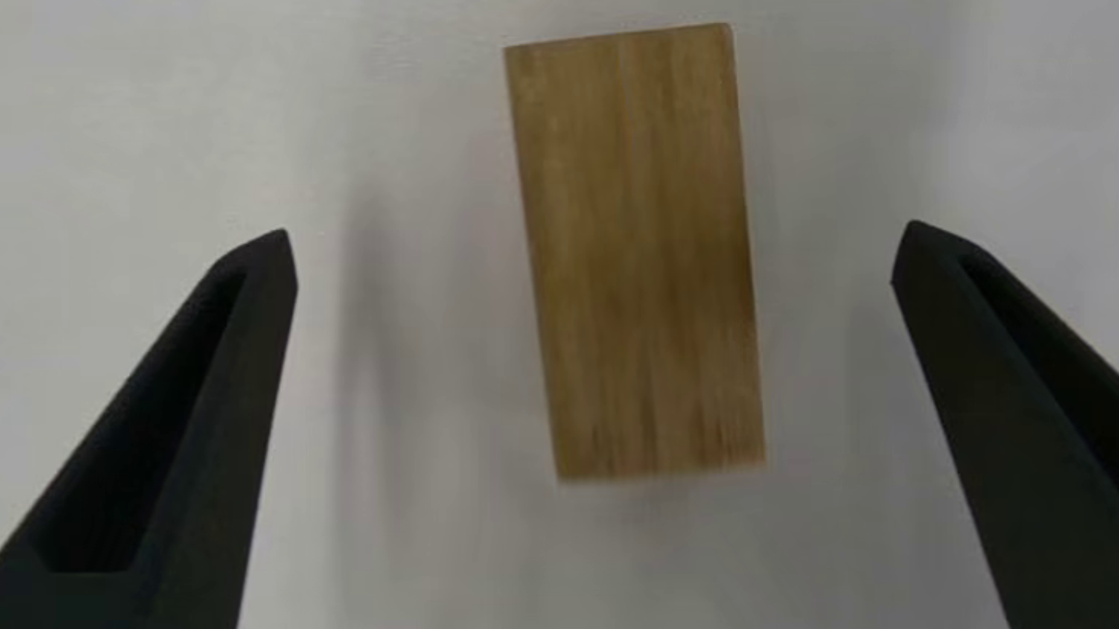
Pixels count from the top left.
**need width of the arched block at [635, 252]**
It measures about 1.1 in.

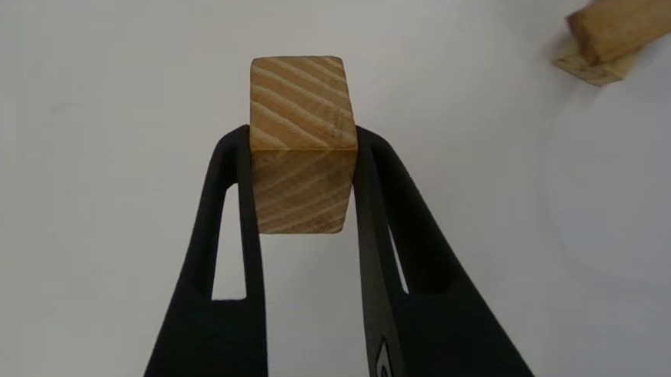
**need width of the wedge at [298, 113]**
It measures about 1.0 in.

